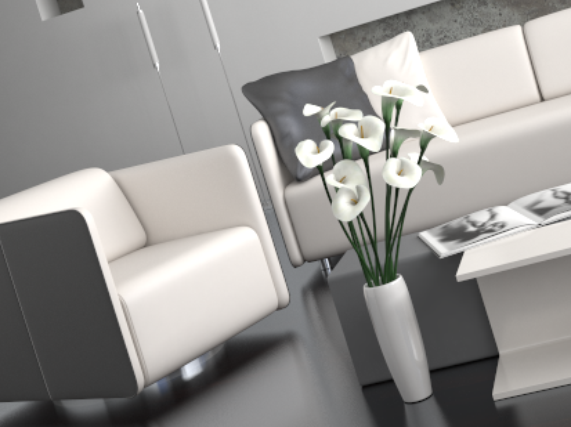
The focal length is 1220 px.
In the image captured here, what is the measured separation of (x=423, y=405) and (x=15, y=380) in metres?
1.68

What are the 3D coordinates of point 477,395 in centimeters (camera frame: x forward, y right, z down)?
(305, 47, 44)

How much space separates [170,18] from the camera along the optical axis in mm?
7483

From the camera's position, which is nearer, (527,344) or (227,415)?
(527,344)

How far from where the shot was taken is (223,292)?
162 inches

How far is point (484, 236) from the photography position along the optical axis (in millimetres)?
3169

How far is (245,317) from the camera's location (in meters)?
4.18

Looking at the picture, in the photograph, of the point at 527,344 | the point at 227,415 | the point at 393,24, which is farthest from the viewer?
the point at 393,24

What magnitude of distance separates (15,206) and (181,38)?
10.9ft

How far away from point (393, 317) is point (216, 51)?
15.1 feet

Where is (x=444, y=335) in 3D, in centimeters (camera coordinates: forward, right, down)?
(331, 42, 32)

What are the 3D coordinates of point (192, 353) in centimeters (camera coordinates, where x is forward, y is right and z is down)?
(400, -30, 44)

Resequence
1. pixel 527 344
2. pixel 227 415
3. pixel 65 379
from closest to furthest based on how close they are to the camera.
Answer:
1. pixel 527 344
2. pixel 227 415
3. pixel 65 379

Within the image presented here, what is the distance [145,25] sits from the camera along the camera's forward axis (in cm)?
731

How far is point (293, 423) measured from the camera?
329 cm

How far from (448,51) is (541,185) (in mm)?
908

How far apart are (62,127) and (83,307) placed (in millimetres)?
4158

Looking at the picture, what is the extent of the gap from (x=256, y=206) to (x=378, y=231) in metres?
0.74

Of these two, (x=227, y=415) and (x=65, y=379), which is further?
(x=65, y=379)

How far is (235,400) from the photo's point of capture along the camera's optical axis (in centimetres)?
366

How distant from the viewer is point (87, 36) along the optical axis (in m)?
7.66

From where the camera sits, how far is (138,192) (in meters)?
4.62
